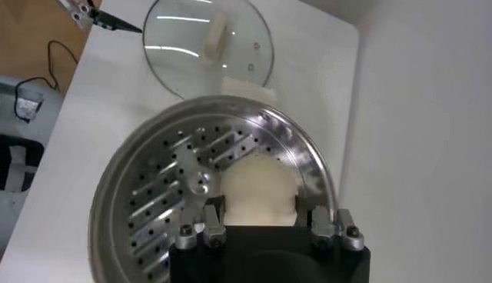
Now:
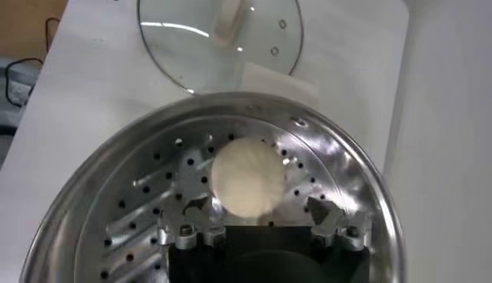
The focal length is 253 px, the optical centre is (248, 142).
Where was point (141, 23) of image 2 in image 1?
[145, 47]
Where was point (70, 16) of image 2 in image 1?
[90, 44]
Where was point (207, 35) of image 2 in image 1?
[197, 55]
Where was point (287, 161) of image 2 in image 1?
[259, 145]
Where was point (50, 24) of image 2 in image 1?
[52, 47]
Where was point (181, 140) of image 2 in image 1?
[181, 131]
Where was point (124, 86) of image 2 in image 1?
[133, 96]
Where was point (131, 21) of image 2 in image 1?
[137, 46]
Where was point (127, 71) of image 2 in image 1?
[135, 85]
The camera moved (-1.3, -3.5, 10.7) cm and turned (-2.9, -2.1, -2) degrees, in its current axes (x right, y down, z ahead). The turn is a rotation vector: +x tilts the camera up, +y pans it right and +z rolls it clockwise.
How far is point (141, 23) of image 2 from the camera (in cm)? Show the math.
Same point in image 1: (145, 47)
Lens distortion: small
Corrected for the turn = (145, 47) rotated by (2.9, 2.1, 2) degrees = (157, 30)
Shift in x = 157 - 141 = 16 px
Pixels from centre = 157 - 248 = -91 px
Depth = (focal length × move right - pixels from centre × move ahead) / shift = (253 × (-1.3) - (-91) × 10.7) / 16 = (-328.9 - (-973.7)) / 16 = 644.8 / 16 = 40.3 cm
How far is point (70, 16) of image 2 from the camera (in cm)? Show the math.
Same point in image 1: (90, 44)
Lens distortion: small
Corrected for the turn = (90, 44) rotated by (2.9, 2.1, 2) degrees = (103, 26)
Shift in x = 103 - 70 = 33 px
Pixels from centre = 103 - 248 = -145 px
Depth = (focal length × move right - pixels from centre × move ahead) / shift = (253 × (-1.3) - (-145) × 10.7) / 33 = (-328.9 - (-1551.5)) / 33 = 1222.6 / 33 = 37.0 cm
